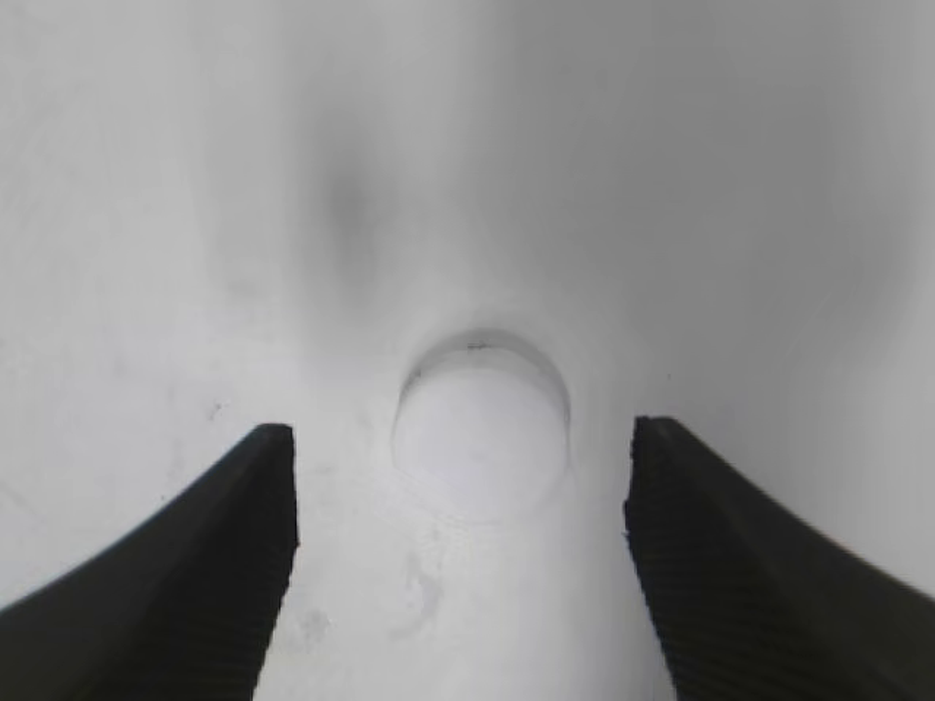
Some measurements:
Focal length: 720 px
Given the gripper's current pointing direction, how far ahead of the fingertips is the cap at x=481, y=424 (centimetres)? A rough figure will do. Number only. 3
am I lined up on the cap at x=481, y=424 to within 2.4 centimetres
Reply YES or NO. YES.
